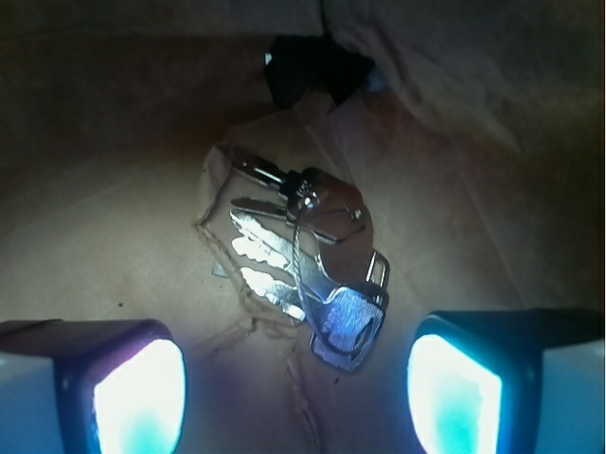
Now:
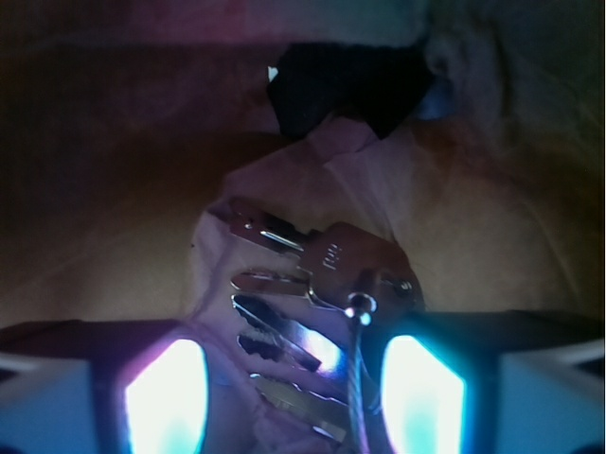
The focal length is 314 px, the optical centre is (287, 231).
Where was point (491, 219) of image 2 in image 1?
[424, 167]
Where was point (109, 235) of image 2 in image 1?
[146, 169]
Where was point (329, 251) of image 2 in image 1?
[303, 185]
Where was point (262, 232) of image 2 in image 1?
[255, 169]
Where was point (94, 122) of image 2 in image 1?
[141, 88]
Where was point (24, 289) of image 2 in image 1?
[83, 202]
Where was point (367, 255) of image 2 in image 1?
[332, 193]
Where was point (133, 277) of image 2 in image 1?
[161, 198]
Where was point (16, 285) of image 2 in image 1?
[78, 198]
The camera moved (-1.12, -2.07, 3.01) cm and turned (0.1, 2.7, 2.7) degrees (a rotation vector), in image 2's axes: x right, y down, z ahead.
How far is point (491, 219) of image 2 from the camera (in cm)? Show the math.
In image 1: (424, 167)
Lens distortion: too large to triangulate
Depth by eye ≈ 7.7 cm
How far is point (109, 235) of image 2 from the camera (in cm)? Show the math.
In image 1: (146, 169)
Lens distortion: small
Without the rotation = (146, 169) rotated by (-0.1, -2.7, -2.7) degrees = (125, 175)
Parallax in y = 175 - 235 = -60 px
Pixels from centre = 175 - 231 = -56 px
Depth = (focal length · move down - pixels from centre · move ahead) / parallax = (314 · (-2.07) - (-56) · 3.01) / (-60) = (-649.98 - (-168.56)) / (-60) = -481.42 / (-60) = 8.0 cm
